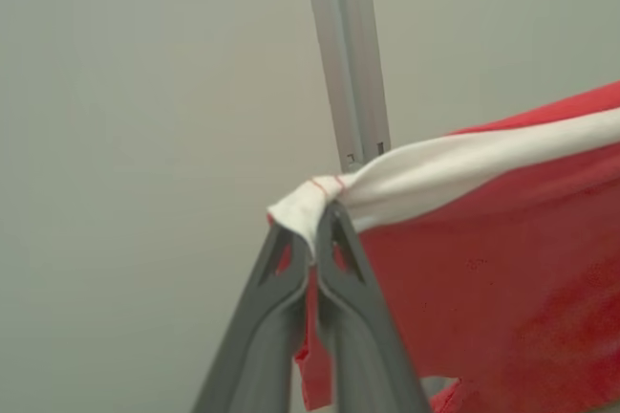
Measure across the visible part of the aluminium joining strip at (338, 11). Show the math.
Physical span ~ 6.6 cm
Endpoints: (314, 15), (373, 7)
Span in the image = sqrt((373 - 314)**2 + (15 - 7)**2) = 60 px
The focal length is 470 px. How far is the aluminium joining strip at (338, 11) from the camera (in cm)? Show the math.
Distance = focal length * physical span / span in the image = 470 * 6.6 / 60 = 51.7 cm
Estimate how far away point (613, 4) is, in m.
0.587
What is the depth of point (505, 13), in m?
0.547
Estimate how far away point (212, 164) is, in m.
0.486
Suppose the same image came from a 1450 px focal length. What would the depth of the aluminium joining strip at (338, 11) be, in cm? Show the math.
Distance = focal length * physical span / span in the image = 1450 * 6.6 / 60 = 159.5 cm
